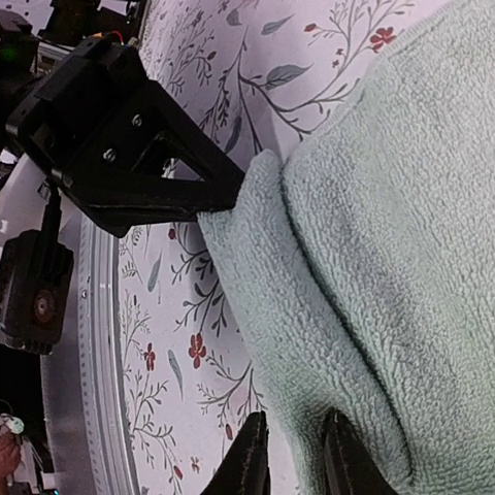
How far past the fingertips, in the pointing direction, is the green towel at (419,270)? That'd be 0.020 m.
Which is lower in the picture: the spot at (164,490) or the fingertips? The spot at (164,490) is lower in the picture.
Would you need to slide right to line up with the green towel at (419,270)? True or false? true
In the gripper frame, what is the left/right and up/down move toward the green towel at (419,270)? It's 0.035 m right and 0.040 m up in the gripper's frame.
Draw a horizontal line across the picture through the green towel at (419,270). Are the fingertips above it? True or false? False.
